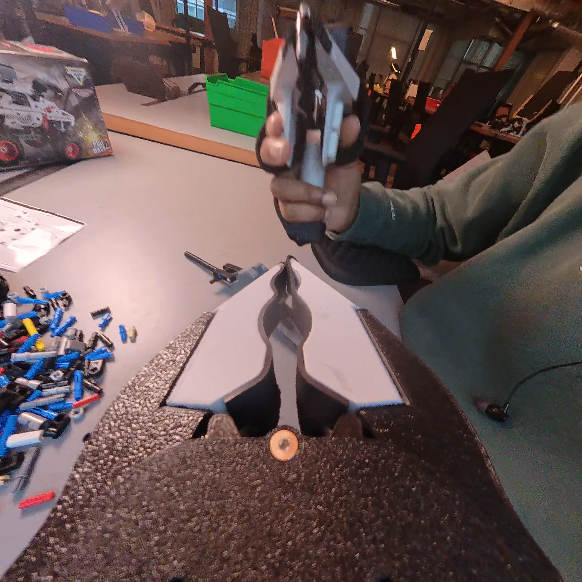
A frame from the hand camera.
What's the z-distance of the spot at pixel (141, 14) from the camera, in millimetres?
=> 2841 mm
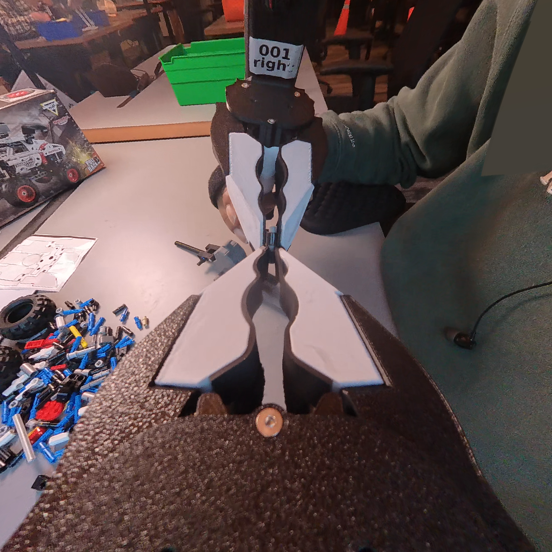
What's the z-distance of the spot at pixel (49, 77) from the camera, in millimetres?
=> 2210 mm
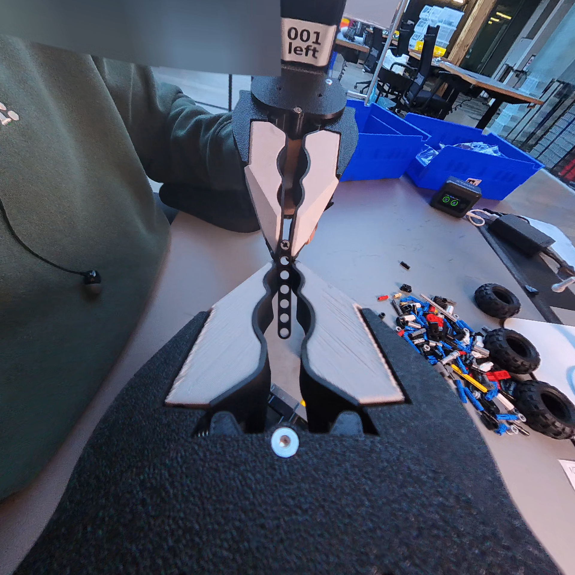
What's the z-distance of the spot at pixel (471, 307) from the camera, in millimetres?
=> 357 mm
